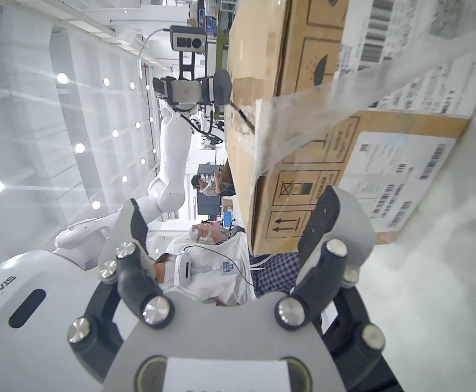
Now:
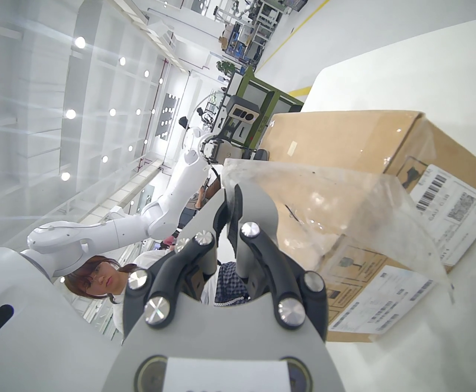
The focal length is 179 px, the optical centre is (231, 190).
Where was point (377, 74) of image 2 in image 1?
out of view
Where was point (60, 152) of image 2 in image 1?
[84, 185]
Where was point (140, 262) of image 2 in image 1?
[172, 249]
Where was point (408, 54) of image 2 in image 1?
out of view
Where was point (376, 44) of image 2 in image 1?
out of view
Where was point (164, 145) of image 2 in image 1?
hidden
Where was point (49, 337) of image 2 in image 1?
[82, 310]
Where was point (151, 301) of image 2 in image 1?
on the gripper
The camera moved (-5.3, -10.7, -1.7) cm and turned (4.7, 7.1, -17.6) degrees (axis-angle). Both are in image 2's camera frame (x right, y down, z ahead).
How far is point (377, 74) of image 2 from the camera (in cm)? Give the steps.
In image 1: out of view, so can't triangulate
Depth by eye: about 33.0 cm
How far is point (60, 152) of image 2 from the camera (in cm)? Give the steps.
In image 1: (84, 185)
Lens distortion: too large to triangulate
Depth by eye: about 383.8 cm
